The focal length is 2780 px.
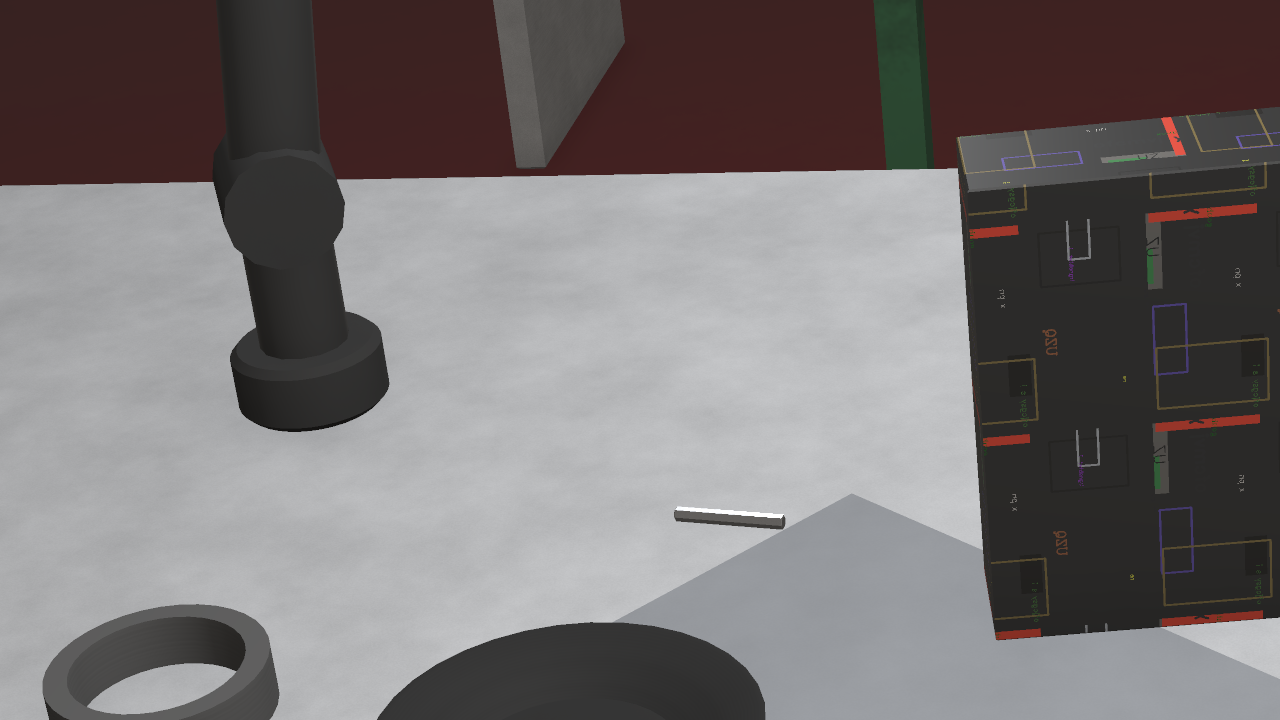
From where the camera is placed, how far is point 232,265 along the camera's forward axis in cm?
161.8

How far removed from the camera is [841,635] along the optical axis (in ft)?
3.86

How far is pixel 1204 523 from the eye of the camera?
113.3 cm

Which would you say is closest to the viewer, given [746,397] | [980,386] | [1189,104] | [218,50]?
[980,386]

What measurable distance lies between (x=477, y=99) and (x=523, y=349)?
2654 millimetres

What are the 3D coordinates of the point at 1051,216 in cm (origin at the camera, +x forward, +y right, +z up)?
(107.5, 15.9, 5.5)

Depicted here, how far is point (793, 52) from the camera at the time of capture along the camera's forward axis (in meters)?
4.12

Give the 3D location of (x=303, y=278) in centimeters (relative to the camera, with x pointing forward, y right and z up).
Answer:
(139.2, -16.8, 4.1)

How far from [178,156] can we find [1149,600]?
119.10 inches

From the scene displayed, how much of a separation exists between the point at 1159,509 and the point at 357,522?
1.294 feet

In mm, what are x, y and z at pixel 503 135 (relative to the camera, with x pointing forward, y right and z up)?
(3949, -194, 319)

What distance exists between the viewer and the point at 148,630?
121.3cm

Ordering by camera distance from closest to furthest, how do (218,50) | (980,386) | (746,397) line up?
(980,386) < (746,397) < (218,50)

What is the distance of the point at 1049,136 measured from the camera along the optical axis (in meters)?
1.11

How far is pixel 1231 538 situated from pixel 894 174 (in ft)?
1.76

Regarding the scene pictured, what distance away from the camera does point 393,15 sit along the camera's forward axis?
448.7 cm

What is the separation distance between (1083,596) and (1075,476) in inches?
2.23

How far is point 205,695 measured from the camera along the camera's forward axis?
1.15 m

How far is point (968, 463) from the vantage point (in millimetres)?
1306

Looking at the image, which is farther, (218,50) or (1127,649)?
(218,50)

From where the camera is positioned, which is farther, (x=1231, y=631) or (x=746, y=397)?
(x=746, y=397)

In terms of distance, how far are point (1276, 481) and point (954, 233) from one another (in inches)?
17.56
